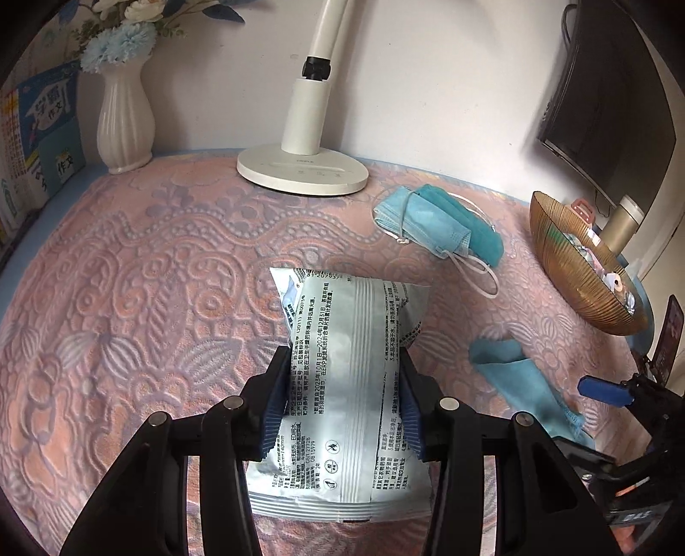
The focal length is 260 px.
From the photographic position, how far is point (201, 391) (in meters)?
0.112

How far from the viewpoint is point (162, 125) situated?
273mm

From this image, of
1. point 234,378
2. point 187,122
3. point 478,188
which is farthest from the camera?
point 478,188

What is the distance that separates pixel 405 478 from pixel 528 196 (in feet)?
2.186

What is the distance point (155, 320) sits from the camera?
0.129 metres

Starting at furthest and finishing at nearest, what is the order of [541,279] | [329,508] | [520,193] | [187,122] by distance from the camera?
[520,193] → [187,122] → [541,279] → [329,508]

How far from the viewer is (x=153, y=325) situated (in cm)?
12.6

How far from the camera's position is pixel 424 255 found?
8.92 inches

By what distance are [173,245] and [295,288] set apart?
0.116 meters

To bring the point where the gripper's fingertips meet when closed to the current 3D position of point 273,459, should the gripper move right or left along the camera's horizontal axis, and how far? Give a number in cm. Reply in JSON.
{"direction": "left", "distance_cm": 2.6}

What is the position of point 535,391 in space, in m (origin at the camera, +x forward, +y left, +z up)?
(0.141, -0.143, -0.078)

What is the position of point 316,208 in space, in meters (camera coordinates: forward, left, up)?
(0.238, 0.022, 0.072)

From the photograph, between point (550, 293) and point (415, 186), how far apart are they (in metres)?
0.226

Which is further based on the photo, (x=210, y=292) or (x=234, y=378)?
(x=210, y=292)

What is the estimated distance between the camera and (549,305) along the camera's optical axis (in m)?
0.227

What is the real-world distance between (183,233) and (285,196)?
0.339ft

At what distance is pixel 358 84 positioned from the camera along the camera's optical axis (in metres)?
0.300

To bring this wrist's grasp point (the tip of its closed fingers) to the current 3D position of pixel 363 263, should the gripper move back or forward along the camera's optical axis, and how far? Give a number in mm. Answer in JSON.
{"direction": "forward", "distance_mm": 72}

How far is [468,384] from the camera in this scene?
148 mm

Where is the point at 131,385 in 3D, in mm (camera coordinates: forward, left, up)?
(100, 111, -53)

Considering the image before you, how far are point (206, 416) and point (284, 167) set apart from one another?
0.250 m

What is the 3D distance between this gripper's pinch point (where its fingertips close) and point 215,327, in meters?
0.072

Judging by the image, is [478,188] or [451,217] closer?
[451,217]

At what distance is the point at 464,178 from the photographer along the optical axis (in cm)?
44.7

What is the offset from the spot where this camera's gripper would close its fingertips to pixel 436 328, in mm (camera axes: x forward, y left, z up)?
(43, -68, 5)

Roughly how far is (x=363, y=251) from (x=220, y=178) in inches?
6.74

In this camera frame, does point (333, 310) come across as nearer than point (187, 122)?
Yes
